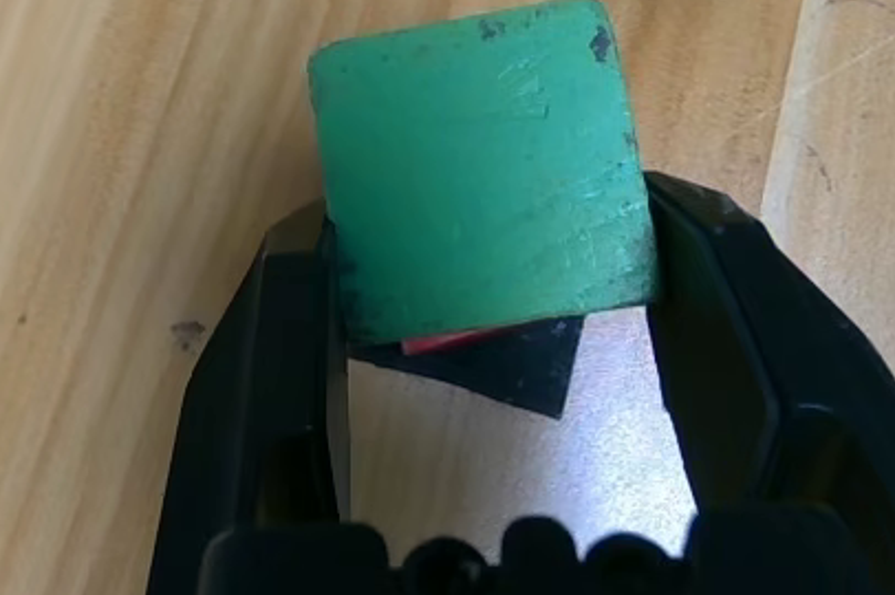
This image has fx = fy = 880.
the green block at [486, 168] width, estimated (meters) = 0.04
